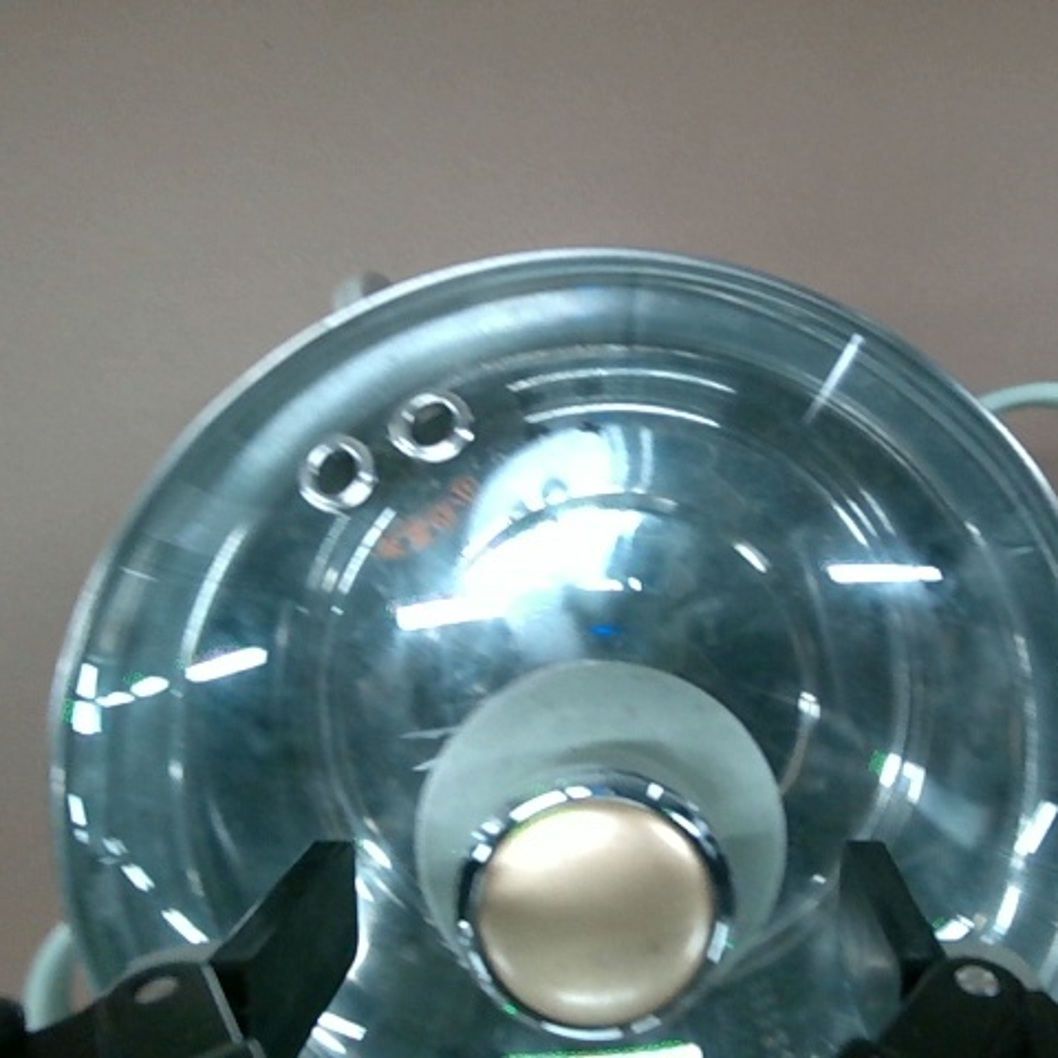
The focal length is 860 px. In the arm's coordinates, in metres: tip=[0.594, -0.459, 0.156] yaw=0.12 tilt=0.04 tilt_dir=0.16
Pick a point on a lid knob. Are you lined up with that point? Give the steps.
Lid knob: at (598, 909)
Where the gripper would land: (599, 861)
Error right in the picture ≈ 0.000 m
Error up in the picture ≈ 0.004 m
Picture right, in the arm's axes = (cos(yaw), sin(yaw)) = (cos(0.12), sin(0.12)) = (0.993, 0.120)
Picture up, in the arm's axes = (-sin(yaw), cos(yaw)) = (-0.120, 0.993)
Move = error right * picture right + error up * picture up = 0.000 * (0.993, 0.120) + 0.004 * (-0.120, 0.993) = (0.000, 0.004) m
Target = tip + move = (0.594, -0.459) + (0.000, 0.004) = (0.594, -0.455) m
Distance to move = sqrt(0.000^2 + 0.004^2) = 0.004 m
Lined up (within 0.02 m)? 0.004 < 0.02, so yes
